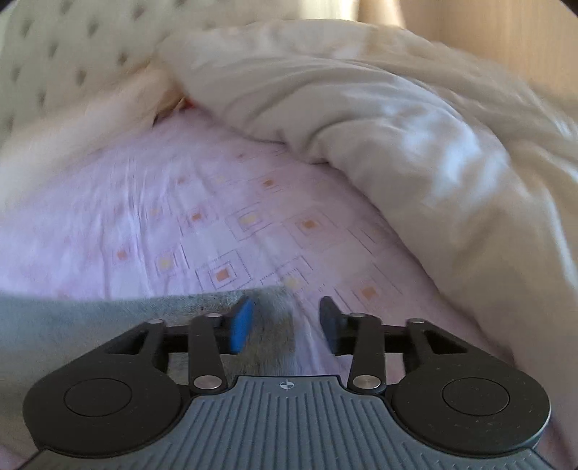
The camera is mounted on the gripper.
camera to the point at (131, 134) longer than camera to the point at (448, 69)?
A) No
B) Yes

B)

Tell me how far into the scene the point at (490, 95) sits, measured from the camera.
A) 12.8 inches
B) 6.4 inches
C) 9.1 inches

C)

The point at (354, 178) or the point at (364, 43), farther from camera?
A) the point at (364, 43)
B) the point at (354, 178)

A)

Length of the straight line joining the point at (354, 178) and the point at (490, 95)?
A) 9.4 inches
B) 5.2 inches

A)

Of the point at (264, 145) and the point at (473, 256), is the latter farther from the camera?
A) No
B) Yes

A)

